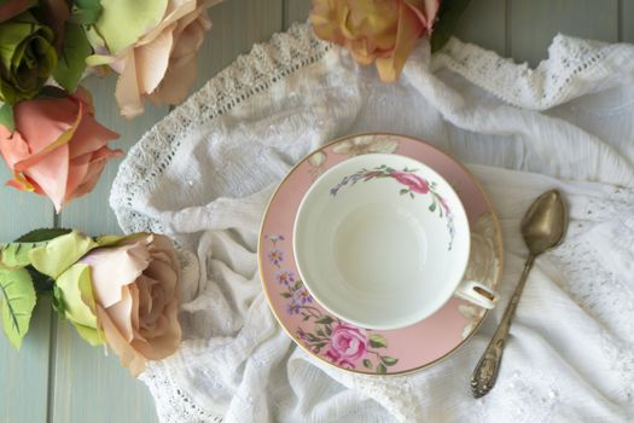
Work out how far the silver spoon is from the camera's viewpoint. 0.656 m
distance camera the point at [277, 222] 0.652 m
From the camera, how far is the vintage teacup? 0.660 m
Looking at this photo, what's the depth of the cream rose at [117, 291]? 0.586 m
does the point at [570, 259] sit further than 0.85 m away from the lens No
